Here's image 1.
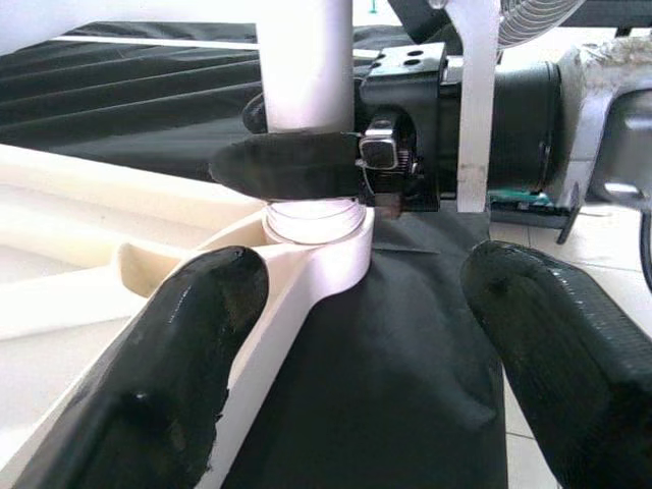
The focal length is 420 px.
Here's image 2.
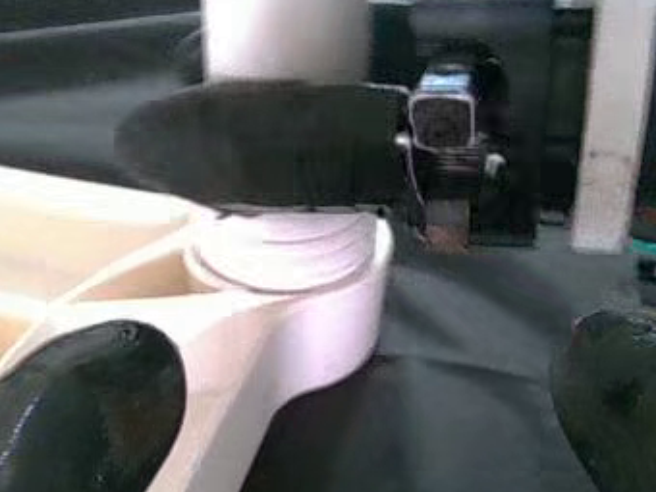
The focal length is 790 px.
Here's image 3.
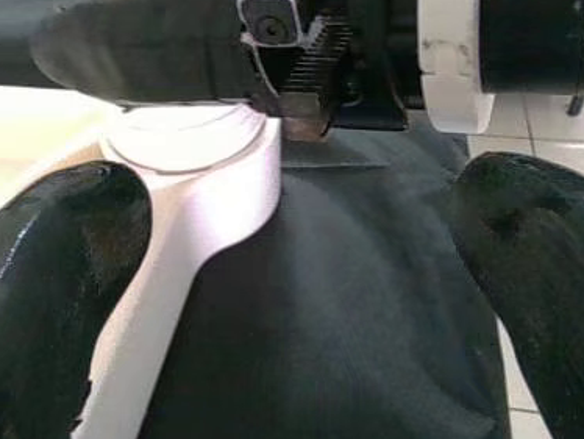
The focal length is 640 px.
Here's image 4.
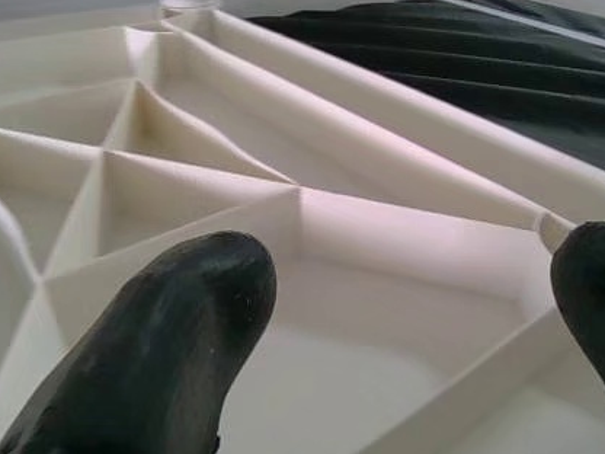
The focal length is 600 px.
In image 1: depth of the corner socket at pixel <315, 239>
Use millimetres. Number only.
205
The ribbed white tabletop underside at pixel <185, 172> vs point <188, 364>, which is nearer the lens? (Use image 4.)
point <188, 364>
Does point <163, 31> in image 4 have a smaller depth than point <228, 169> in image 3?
No
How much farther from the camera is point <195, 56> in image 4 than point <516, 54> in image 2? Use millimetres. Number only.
345
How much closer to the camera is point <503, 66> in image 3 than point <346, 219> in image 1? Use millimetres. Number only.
91
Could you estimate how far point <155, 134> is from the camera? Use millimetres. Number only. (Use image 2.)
168
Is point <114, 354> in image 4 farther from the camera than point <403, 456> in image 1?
No
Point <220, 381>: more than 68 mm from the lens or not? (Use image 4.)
Yes
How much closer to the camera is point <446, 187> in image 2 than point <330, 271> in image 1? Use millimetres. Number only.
74
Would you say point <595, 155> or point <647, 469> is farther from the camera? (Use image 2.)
point <595, 155>
